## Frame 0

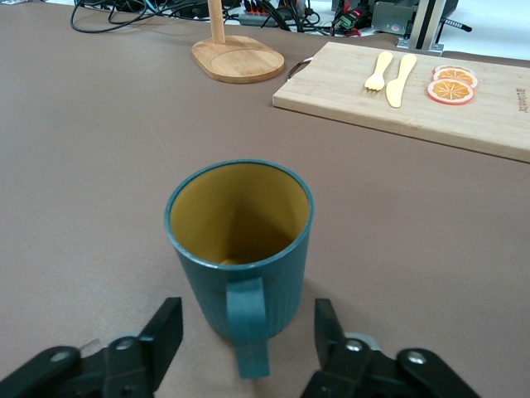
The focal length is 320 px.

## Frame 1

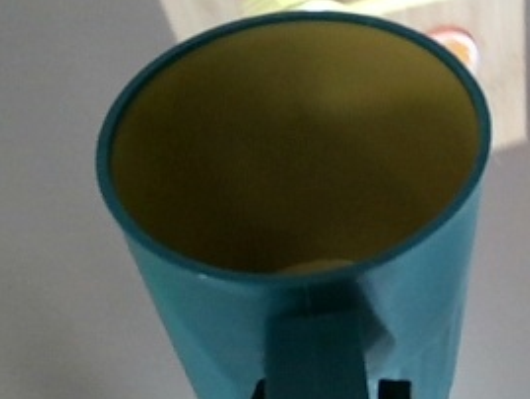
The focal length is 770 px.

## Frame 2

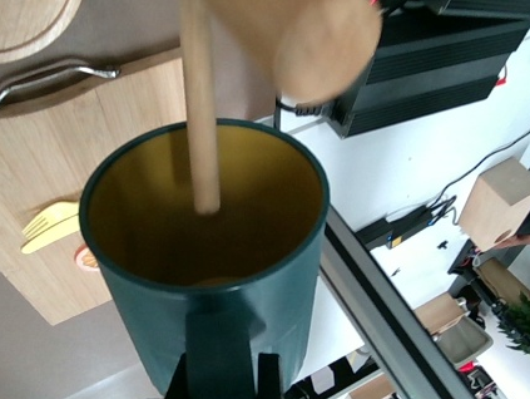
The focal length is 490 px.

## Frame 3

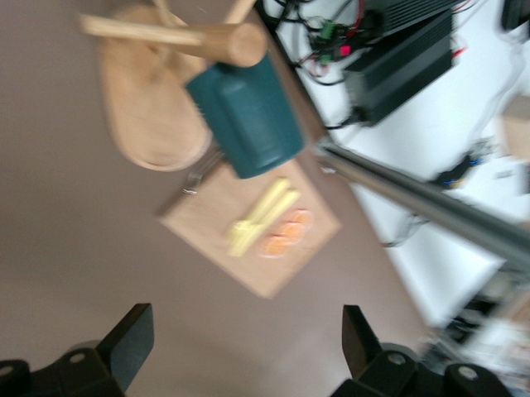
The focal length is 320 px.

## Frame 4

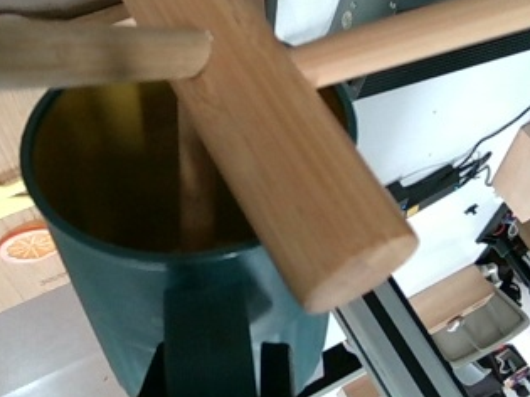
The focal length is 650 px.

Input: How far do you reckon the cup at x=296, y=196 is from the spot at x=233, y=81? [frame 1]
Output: 3.9 centimetres
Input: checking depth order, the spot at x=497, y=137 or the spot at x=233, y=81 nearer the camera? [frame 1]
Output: the spot at x=233, y=81
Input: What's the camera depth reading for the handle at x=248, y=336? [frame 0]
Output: Roughly 14.8 centimetres.
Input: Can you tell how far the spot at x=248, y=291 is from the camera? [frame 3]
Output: Roughly 71.2 centimetres from the viewpoint.
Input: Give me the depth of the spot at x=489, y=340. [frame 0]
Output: It's roughly 21.5 centimetres from the lens.
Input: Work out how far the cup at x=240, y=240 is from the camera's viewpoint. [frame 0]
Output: About 25.6 centimetres.
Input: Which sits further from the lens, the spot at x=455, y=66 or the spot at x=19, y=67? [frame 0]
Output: The spot at x=19, y=67 sits farther back.
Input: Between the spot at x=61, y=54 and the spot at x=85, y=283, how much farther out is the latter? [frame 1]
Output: That's about 15.7 centimetres.
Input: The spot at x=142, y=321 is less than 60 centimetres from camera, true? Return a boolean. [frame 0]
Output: true
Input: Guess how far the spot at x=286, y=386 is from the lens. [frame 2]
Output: Maybe 18.5 centimetres.
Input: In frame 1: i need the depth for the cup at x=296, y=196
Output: 20.9 centimetres from the camera.
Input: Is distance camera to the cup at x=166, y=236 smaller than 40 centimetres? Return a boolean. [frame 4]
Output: true
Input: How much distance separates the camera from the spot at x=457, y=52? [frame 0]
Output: Roughly 58.1 centimetres from the viewpoint.
